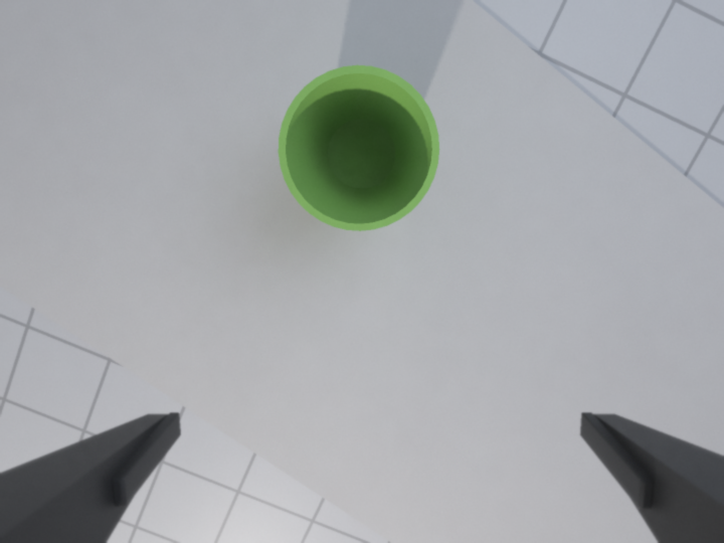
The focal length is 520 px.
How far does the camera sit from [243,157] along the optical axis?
1.009ft

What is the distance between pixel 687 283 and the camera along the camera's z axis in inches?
12.61

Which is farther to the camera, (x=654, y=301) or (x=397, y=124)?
(x=654, y=301)

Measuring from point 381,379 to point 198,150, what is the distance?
0.182 m

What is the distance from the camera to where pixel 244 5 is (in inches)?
11.42

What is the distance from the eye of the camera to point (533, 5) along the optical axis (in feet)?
0.951

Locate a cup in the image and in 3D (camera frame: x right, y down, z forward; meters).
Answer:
(358, 148), at (-0.002, -0.072, 0.302)

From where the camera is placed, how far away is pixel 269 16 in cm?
29.1

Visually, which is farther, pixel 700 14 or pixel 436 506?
pixel 436 506

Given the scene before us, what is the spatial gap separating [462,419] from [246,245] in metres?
0.180

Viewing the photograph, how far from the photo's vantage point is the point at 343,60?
29.6 cm

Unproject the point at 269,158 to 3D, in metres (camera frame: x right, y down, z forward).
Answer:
(-0.055, -0.067, 0.307)

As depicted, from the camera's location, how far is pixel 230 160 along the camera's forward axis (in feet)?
1.010

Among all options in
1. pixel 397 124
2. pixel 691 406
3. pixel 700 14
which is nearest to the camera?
pixel 397 124

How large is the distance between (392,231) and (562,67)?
0.444 feet

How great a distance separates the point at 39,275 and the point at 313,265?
172mm

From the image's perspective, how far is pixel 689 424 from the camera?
340mm

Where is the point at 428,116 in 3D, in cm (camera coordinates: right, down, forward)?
(2.7, -6.2, 20.6)
